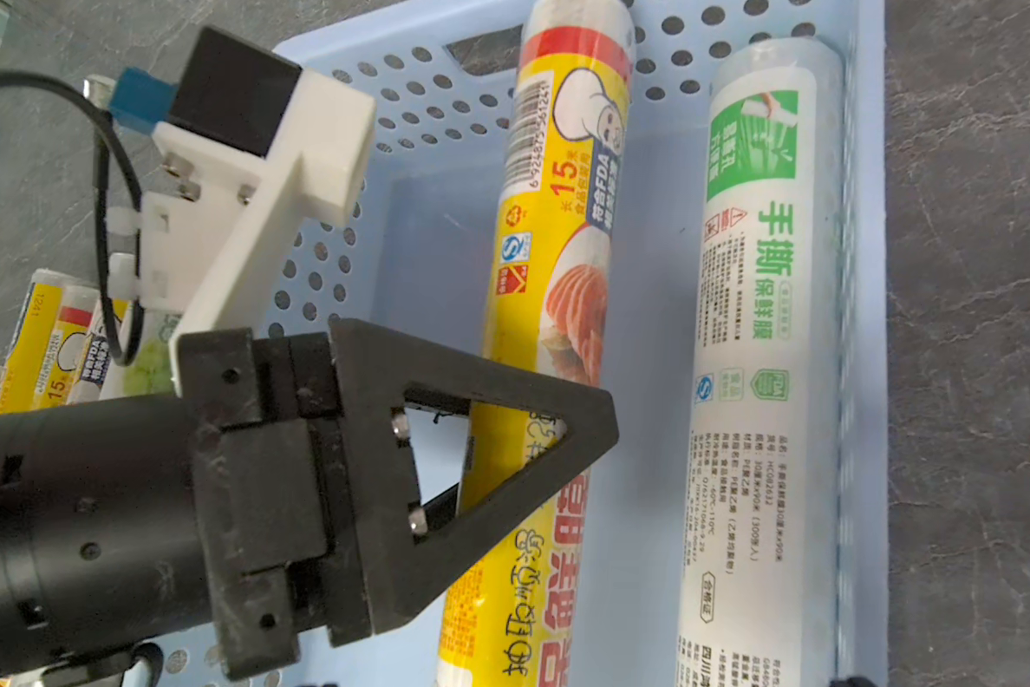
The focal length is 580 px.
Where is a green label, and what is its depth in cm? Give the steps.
Pixel: (755, 127)
Opposite edges: (709, 143), (796, 146)
Span in the image = √((796 - 709)² + (146 - 143)²) = 87 px
True span ≈ 3.2 cm
Depth = focal length × true span / span in the image = 580 × 3.2 / 87 = 21.3 cm
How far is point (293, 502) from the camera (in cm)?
11.8
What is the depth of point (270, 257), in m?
0.148
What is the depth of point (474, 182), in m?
0.309
